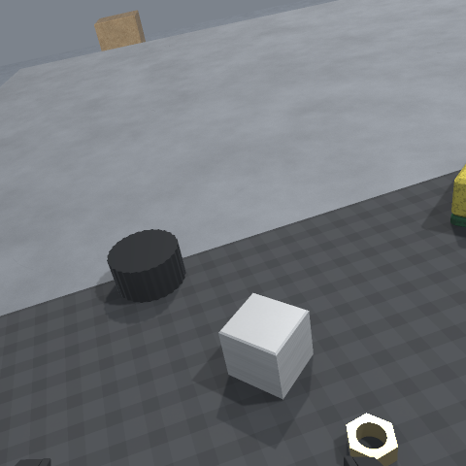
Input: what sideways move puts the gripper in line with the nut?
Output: That's 6.7 cm right.
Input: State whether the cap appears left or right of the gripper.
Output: My answer: left.
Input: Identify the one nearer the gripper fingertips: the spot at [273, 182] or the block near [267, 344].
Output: Closer one's the block near [267, 344].
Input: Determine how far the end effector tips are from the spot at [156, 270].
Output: roughly 15.2 cm
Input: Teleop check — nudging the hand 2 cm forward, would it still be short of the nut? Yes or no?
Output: yes
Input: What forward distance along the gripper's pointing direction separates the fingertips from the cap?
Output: Looks like 15.0 cm.
